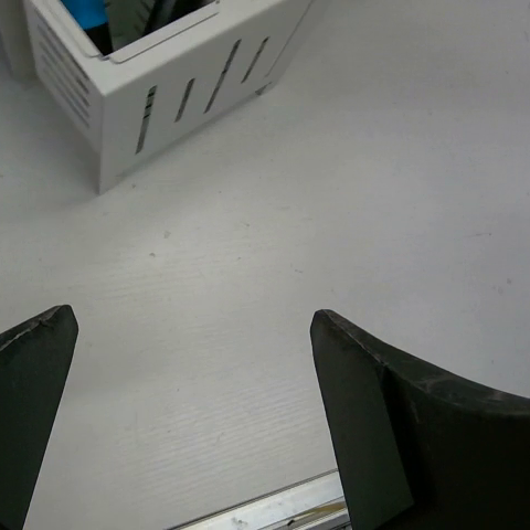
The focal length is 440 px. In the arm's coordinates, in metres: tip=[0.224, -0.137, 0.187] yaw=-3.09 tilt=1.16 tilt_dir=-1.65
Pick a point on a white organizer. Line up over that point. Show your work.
White organizer: at (160, 77)
Spot straight below the gripper: (132, 351)
Gap right in the picture ~ -0.006 m (measured parallel to the ground, though from here the point appears right of the landing spot)
Gap up in the picture ~ 0.132 m
Picture right, in the arm's axes = (cos(yaw), sin(yaw)) = (cos(-3.09), sin(-3.09)) = (-0.999, -0.052)
Picture up, in the arm's axes = (-sin(yaw), cos(yaw)) = (0.052, -0.999)
Move = gap right * picture right + gap up * picture up = -0.006 * (-0.999, -0.052) + 0.132 * (0.052, -0.999) = (0.013, -0.132) m
Goal = tip + move = (0.224, -0.137) + (0.013, -0.132) = (0.237, -0.269) m
Distance to move = sqrt(0.013**2 + (-0.132)**2) = 0.133 m
Lined up already (within 0.02 m)? 0.133 >= 0.02, so no
